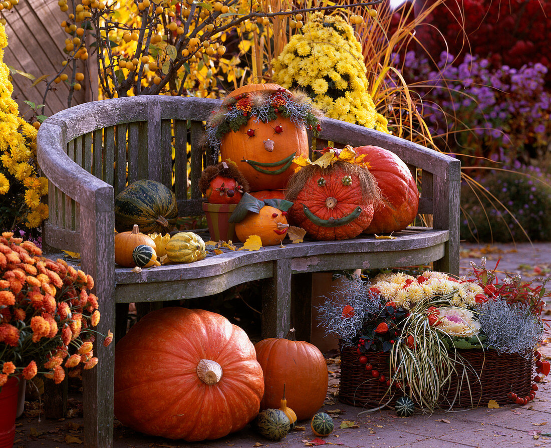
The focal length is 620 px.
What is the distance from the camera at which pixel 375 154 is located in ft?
11.4

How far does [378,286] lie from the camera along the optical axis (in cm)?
302

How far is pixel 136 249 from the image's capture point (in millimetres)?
2352

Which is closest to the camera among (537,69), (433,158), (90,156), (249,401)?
(249,401)

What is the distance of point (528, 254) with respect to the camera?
784 cm

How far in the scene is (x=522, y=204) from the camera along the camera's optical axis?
357 inches

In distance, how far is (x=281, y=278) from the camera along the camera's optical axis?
116 inches

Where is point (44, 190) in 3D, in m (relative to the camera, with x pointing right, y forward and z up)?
(-1.06, 2.88, 0.16)

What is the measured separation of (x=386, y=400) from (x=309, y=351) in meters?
0.44

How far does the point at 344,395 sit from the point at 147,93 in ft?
7.05

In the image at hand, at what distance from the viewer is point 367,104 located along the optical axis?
164 inches

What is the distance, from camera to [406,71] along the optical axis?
34.2 ft

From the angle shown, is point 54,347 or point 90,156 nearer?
point 54,347

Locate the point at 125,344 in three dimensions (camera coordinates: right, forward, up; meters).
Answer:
(-0.61, 2.53, -0.49)

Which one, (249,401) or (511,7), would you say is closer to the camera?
(249,401)

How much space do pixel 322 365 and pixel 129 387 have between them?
840 millimetres

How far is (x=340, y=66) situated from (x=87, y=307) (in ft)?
8.45

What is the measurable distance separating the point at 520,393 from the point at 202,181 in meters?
1.84

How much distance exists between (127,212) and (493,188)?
7505 millimetres

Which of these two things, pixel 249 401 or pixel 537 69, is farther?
pixel 537 69

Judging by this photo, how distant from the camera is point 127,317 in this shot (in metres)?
3.68

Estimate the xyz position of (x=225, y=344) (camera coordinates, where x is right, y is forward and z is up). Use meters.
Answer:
(-0.20, 2.53, -0.49)

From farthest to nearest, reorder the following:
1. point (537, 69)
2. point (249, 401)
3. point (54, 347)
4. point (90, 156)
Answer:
point (537, 69), point (90, 156), point (249, 401), point (54, 347)
